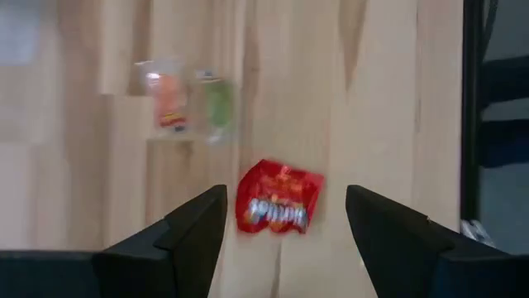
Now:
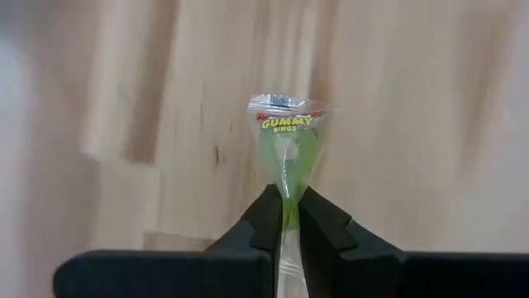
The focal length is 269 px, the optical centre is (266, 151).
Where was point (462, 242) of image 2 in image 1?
[349, 135]
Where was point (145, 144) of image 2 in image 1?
[139, 84]
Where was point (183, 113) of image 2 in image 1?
[162, 62]
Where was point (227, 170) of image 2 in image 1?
[195, 98]
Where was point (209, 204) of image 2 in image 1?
[185, 119]
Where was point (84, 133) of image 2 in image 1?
[97, 79]
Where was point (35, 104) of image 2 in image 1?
[62, 62]
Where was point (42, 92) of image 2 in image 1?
[66, 53]
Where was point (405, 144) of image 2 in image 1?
[309, 74]
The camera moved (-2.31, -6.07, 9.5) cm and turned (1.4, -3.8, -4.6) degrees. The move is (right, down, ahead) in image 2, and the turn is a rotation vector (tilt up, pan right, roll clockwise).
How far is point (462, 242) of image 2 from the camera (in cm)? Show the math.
In image 1: (349, 135)
Lens distortion: small
Corrected for the turn = (349, 135) rotated by (-1.4, 3.8, 4.6) degrees = (370, 149)
Shift in y = 149 - 242 = -93 px
Pixels from centre = 149 - 151 = -2 px
Depth = (focal length · move down - pixels from centre · move ahead) / shift = (269 · (-6.07) - (-2) · 9.5) / (-93) = (-1632.83 - (-19)) / (-93) = -1613.83 / (-93) = 17.4 cm
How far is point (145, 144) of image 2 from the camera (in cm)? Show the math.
In image 1: (139, 84)
Lens distortion: small
Corrected for the turn = (139, 84) rotated by (-1.4, 3.8, 4.6) degrees = (166, 84)
Shift in y = 84 - 144 = -60 px
Pixels from centre = 84 - 151 = -67 px
Depth = (focal length · move down - pixels from centre · move ahead) / shift = (269 · (-6.07) - (-67) · 9.5) / (-60) = (-1632.83 - (-636.5)) / (-60) = -996.33 / (-60) = 16.6 cm
